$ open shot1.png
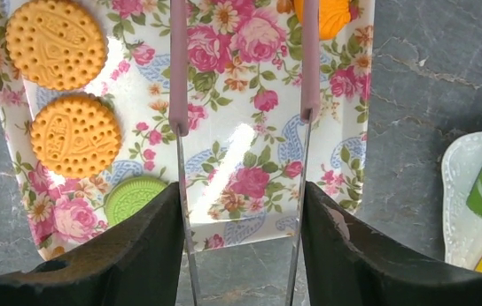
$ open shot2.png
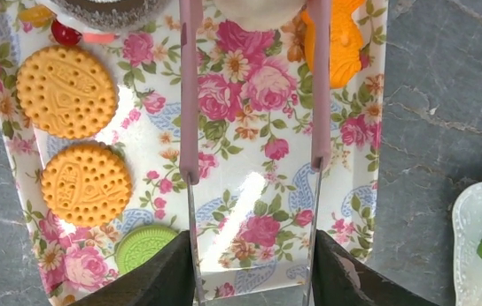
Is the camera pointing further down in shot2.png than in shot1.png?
no
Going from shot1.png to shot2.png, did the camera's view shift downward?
no
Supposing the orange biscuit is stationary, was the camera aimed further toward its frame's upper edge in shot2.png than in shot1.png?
yes
